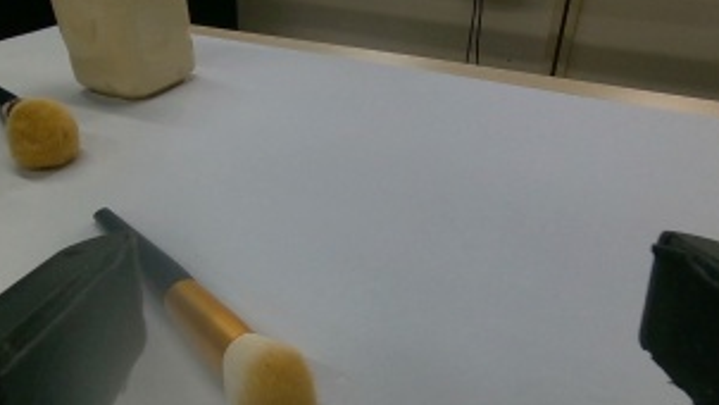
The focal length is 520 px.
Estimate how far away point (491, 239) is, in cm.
25.4
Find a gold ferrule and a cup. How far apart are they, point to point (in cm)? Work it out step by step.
Gold ferrule: at (222, 346), depth ≈ 17.8 cm
Cup: at (120, 10), depth ≈ 37.2 cm
Offset across the image ≈ 22.7 cm
Depth offset = 37.2 - 17.8 = 19.4 cm
Distance = √(offset across the image² + depth offset²) = √(22.7² + 19.4²) = 29.9 cm
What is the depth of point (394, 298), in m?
0.221
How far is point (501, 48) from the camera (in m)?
1.446
